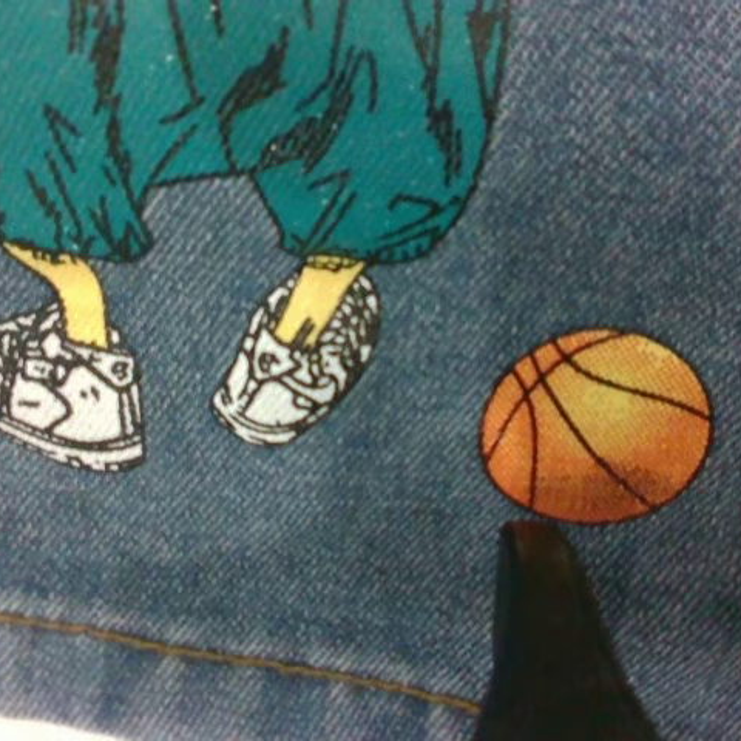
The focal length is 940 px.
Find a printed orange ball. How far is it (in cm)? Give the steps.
Pixel: (596, 425)
Endpoints: (482, 426), (712, 426)
Size in pixels = 712 - 482 = 230 px
Real size ≈ 2.8 cm
Depth = focal length · real size / size in pixels = 940 · 2.8 / 230 = 11.4 cm
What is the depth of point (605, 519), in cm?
12.4
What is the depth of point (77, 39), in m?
0.099
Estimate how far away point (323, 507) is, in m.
0.125
